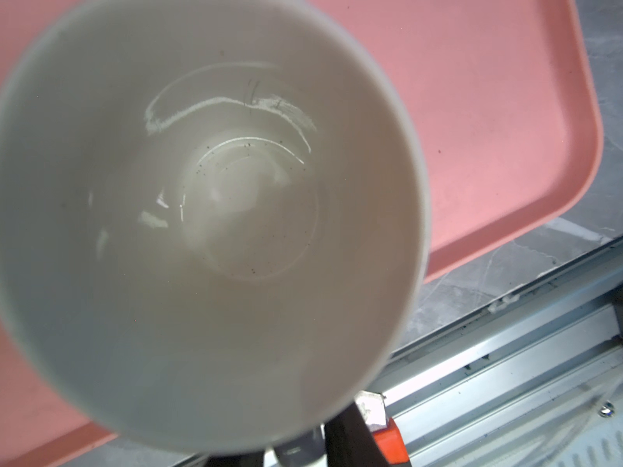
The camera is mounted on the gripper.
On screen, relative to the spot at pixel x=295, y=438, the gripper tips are higher.
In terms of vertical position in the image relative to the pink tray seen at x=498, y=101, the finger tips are further down.
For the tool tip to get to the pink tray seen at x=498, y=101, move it 110 millimeters to the right, 82 millimeters up and 90 millimeters forward.
